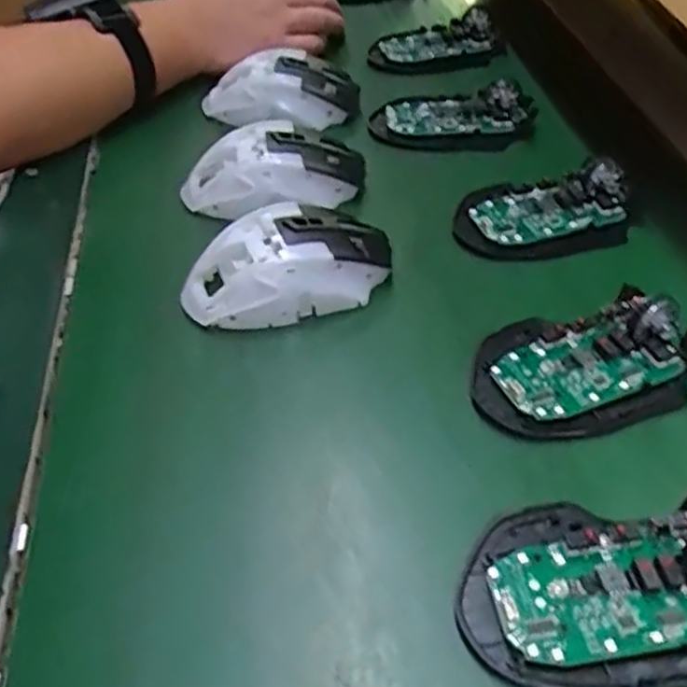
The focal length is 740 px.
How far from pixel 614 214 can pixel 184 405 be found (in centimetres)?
27.4

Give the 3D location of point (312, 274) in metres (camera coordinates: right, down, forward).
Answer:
(-0.016, -0.035, 0.376)

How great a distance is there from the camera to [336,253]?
15.28 inches

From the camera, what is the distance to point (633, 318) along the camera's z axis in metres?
0.354

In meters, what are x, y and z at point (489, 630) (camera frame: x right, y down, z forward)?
(0.052, 0.103, 0.267)

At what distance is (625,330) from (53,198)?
1.128ft

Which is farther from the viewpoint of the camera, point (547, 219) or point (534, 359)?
point (547, 219)

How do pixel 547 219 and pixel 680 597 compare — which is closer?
pixel 680 597

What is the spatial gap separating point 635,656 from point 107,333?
11.00 inches

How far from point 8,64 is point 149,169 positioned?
101mm

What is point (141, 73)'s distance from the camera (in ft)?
1.793

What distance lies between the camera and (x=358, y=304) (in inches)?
15.55

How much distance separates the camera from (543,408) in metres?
0.332

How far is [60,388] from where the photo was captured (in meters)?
0.362

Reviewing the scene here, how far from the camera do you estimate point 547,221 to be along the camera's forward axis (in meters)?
0.433

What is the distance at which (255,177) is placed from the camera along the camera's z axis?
1.427ft

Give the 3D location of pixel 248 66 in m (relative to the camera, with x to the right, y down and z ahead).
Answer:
(-0.066, -0.194, 0.518)

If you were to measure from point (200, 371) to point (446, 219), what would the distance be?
177 millimetres

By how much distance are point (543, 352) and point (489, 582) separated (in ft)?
0.407

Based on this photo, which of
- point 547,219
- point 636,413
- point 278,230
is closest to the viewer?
point 636,413

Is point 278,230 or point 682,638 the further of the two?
point 278,230

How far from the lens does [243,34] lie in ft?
1.814

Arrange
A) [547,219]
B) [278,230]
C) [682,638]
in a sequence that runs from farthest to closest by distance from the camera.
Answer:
[547,219]
[278,230]
[682,638]
